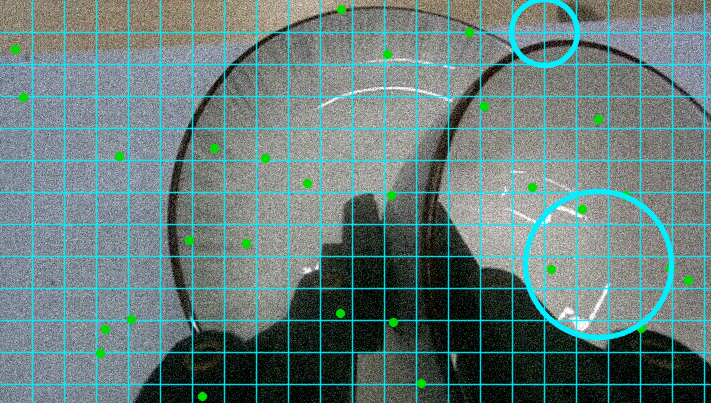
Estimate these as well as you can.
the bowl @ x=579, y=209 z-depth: 123 millimeters
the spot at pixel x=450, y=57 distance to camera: 170 millimeters
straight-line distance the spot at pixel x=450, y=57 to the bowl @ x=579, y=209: 90 millimeters
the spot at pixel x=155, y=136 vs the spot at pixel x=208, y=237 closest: The spot at pixel x=208, y=237
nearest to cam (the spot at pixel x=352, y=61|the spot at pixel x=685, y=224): The spot at pixel x=685, y=224
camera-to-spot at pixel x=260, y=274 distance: 129 millimeters
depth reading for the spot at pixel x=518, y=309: 60 millimeters
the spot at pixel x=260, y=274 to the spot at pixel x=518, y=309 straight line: 92 millimeters
